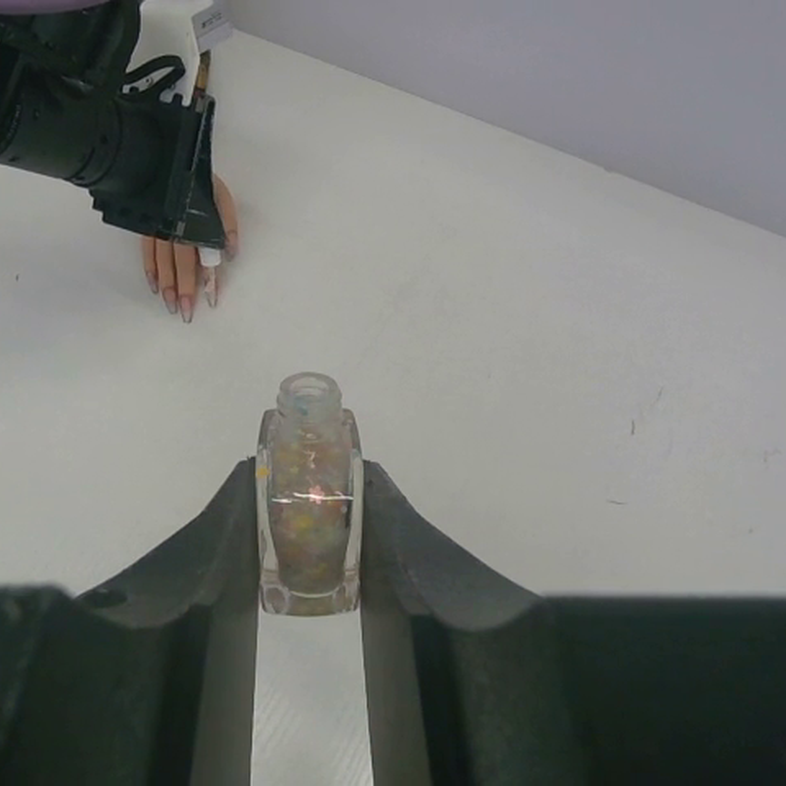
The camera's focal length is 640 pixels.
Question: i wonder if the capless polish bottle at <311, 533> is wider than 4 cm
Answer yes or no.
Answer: no

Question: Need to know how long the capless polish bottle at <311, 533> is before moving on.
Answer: around 4.8 cm

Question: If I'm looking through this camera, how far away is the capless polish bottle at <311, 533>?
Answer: around 12.0 cm

